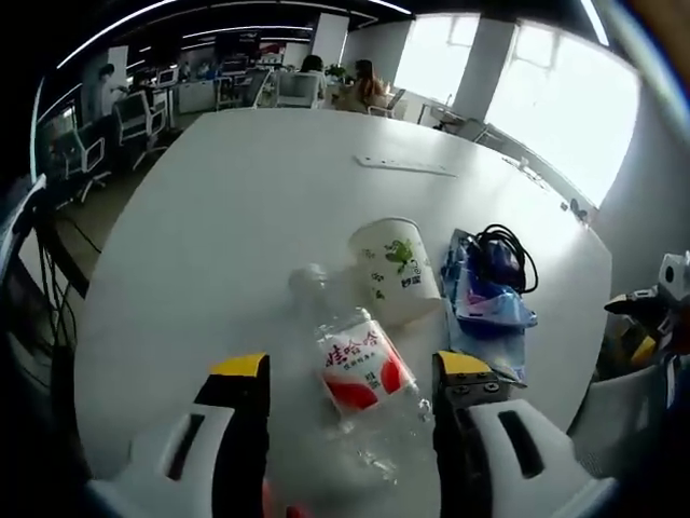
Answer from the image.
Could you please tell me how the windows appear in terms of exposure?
Very bright and overexposed
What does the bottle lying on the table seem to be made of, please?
It seems to be made of clear plastic.
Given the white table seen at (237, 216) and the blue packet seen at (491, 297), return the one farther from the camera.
the white table
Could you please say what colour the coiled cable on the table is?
The coiled cable is black.
